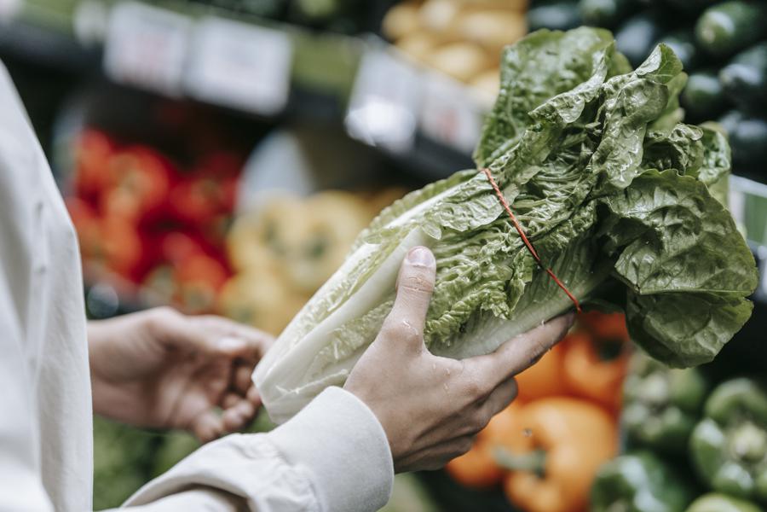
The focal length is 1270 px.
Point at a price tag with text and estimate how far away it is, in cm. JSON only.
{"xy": [240, 66], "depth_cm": 139.2}
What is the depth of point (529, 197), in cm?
76.2
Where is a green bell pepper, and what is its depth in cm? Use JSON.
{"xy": [661, 404], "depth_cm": 100.8}
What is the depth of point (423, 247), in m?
0.754
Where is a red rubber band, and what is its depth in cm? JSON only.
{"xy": [527, 241], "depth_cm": 75.1}
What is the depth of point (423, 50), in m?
1.308
